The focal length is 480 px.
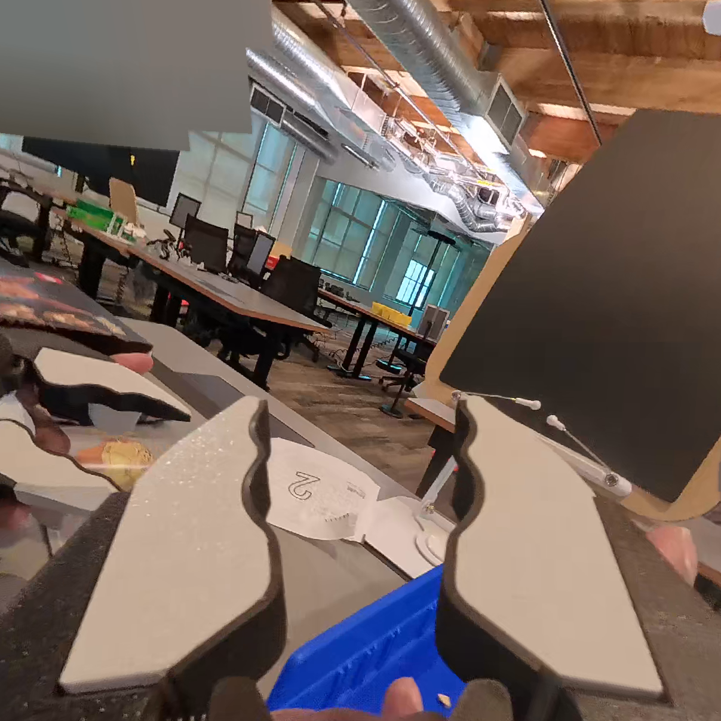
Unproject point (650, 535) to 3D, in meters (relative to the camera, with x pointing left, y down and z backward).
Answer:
(-0.194, 0.119, -0.306)

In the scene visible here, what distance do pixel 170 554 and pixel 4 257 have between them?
4.479 meters

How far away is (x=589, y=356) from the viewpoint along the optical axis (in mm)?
513

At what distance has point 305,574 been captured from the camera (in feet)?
1.270

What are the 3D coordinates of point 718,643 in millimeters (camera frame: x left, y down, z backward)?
(-50, 39, -61)

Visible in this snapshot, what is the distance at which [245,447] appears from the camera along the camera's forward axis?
0.102 m

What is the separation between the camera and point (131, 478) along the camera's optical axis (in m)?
0.383

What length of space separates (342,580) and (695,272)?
0.458m

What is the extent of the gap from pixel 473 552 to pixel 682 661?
3.1cm

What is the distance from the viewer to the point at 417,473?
10.674ft

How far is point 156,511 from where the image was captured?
8.3 cm

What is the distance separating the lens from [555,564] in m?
0.073

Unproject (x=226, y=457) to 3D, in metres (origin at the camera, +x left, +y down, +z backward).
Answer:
(0.028, 0.021, -0.098)

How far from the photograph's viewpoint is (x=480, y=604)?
0.216ft

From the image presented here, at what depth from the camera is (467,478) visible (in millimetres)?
95
